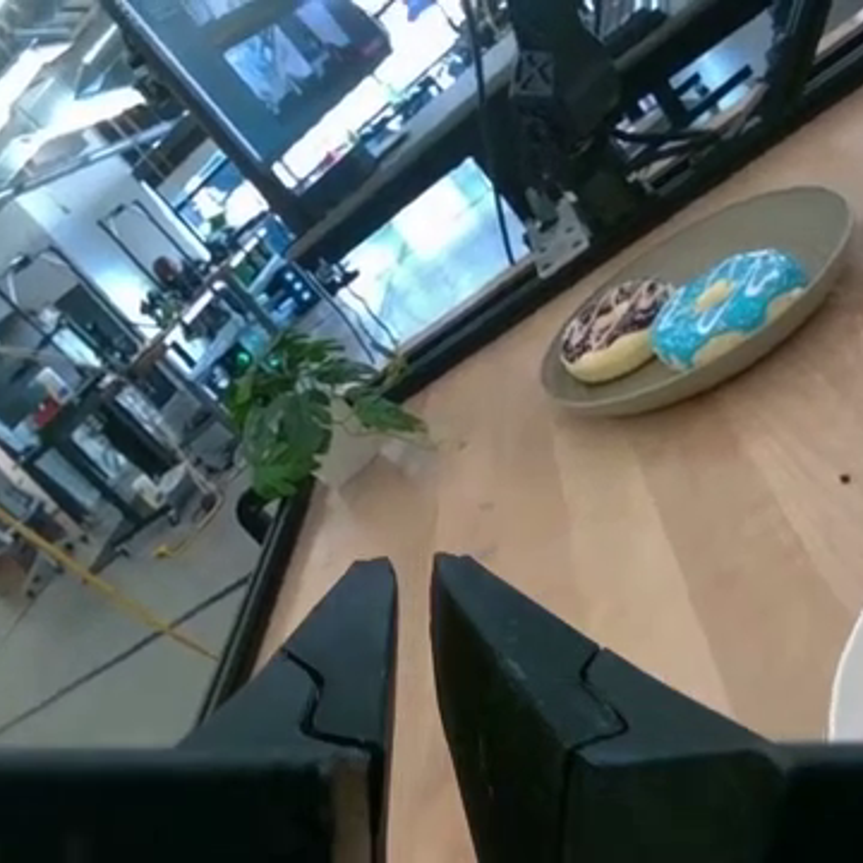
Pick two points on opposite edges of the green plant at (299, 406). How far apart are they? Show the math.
Physical size ~ 12.6 cm
Endpoints: (241, 434), (375, 371)
Apparent size = sqrt((375 - 241)**2 + (434 - 371)**2) = 148 px
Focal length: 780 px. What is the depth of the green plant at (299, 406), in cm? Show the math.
Depth = focal length * physical size / apparent size = 780 * 12.6 / 148 = 66.4 cm
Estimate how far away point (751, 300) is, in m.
0.39
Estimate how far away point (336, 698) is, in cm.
6.5
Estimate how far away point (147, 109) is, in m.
4.13
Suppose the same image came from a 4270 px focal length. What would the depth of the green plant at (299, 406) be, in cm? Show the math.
Depth = focal length * physical size / apparent size = 4270 * 12.6 / 148 = 363.5 cm
